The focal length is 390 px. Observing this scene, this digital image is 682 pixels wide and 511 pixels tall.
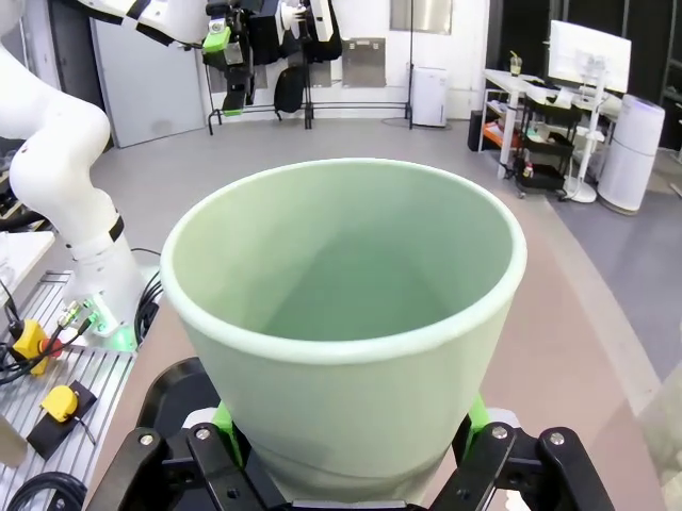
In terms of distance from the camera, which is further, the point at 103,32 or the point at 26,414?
the point at 103,32

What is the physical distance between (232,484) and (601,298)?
6.835 ft

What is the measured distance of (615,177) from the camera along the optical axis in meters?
2.256

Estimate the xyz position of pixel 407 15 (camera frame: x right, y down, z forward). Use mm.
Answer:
(620, -2446, 3097)

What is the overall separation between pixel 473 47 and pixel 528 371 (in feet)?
12.730

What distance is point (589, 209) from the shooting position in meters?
2.353

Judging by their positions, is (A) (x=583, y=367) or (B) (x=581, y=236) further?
(B) (x=581, y=236)

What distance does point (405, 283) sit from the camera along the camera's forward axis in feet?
0.439

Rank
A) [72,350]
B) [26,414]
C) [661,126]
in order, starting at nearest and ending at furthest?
[26,414], [72,350], [661,126]

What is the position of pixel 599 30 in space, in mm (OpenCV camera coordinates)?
(2826, -2658, 2970)

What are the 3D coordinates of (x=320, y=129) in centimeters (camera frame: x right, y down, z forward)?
(-21.3, -135.5, 351.8)

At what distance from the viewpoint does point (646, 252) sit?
195.6 cm

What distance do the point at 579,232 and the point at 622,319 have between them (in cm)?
76.5

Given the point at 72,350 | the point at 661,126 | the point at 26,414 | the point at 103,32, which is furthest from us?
the point at 103,32

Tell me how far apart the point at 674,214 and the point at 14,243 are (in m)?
3.992

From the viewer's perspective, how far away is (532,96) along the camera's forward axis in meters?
2.157

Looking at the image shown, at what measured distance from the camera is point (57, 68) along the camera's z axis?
10.218ft

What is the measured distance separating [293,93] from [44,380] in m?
3.411

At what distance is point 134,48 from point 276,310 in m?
4.219

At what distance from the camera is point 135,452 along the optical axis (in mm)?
90

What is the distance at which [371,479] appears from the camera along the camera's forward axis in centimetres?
9.5

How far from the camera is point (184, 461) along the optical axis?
9.5cm
